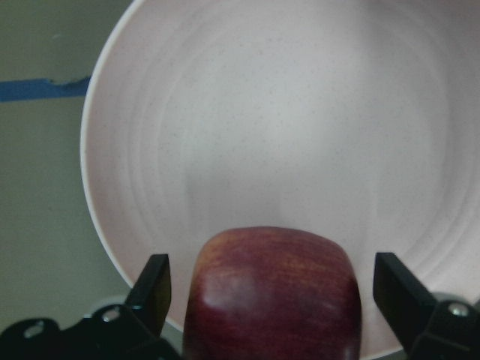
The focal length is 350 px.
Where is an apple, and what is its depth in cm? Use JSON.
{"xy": [274, 290], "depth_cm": 11.3}
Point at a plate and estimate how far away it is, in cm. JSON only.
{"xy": [322, 118], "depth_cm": 16.0}
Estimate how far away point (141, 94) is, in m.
0.154
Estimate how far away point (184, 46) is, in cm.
14.9
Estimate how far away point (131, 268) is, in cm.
15.8
